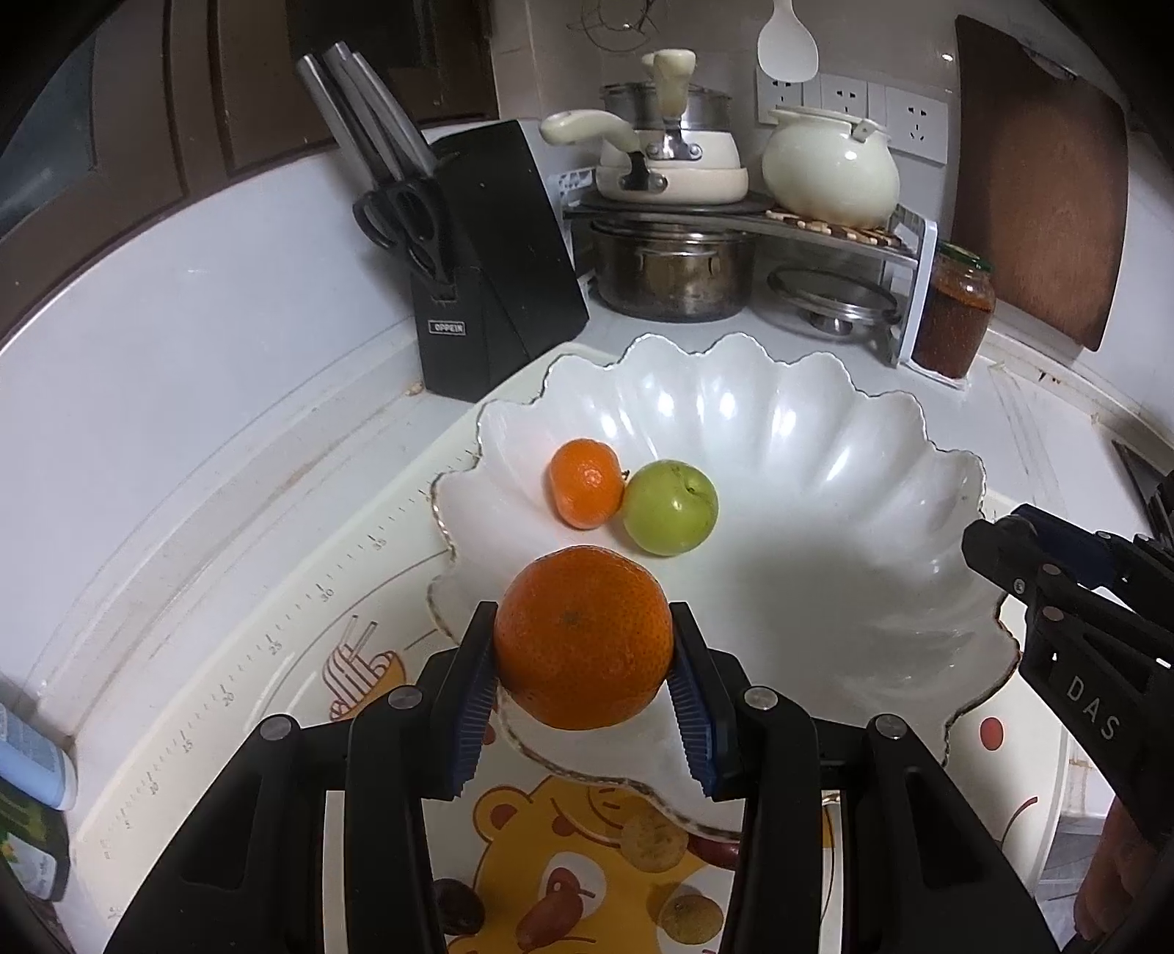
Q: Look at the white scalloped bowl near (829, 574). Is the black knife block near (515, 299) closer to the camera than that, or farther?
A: farther
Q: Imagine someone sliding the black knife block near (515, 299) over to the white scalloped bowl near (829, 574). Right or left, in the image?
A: right
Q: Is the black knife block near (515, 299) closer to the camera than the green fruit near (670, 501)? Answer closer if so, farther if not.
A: farther
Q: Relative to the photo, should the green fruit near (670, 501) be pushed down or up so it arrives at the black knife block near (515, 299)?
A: up
